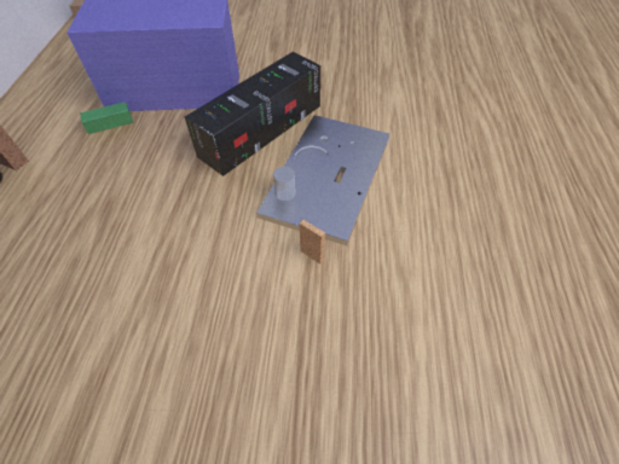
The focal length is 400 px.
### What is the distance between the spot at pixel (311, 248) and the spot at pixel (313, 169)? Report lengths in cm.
13

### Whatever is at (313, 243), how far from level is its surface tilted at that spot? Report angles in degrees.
90

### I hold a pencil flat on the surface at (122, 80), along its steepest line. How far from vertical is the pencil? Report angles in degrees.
0

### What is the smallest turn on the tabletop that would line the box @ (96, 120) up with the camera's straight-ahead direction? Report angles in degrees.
66

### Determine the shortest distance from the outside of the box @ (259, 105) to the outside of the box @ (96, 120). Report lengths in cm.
13

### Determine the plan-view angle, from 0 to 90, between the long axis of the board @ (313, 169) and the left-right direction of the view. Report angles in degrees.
69

